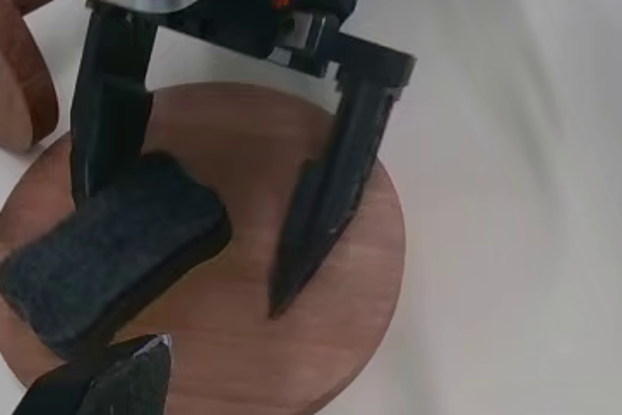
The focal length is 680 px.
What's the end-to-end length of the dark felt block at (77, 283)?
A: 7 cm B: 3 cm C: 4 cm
A
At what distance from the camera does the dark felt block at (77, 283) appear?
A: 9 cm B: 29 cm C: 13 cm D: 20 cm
D
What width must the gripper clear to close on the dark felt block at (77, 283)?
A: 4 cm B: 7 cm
A
